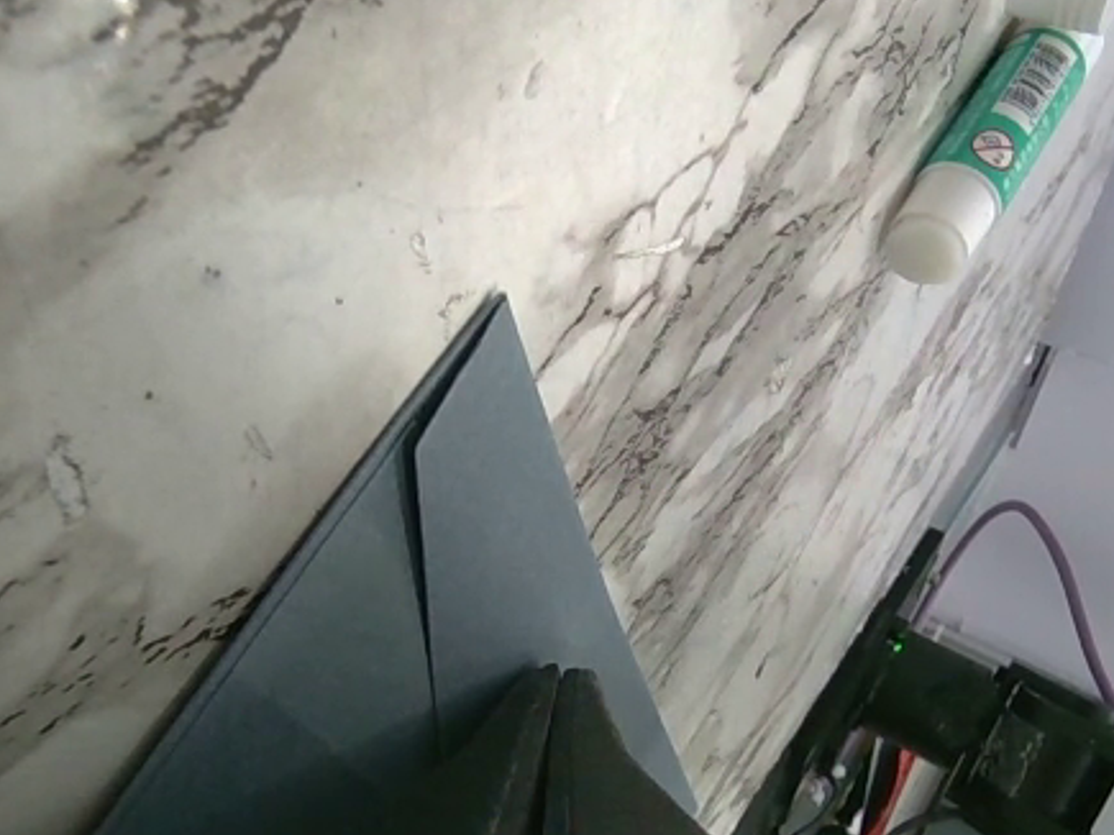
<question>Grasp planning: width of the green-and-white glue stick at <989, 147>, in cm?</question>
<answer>1.9 cm</answer>
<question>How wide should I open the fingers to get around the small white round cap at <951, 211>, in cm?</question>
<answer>1.7 cm</answer>
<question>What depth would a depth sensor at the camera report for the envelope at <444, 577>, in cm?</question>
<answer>11.2 cm</answer>
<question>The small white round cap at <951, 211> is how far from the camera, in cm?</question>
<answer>20.1 cm</answer>
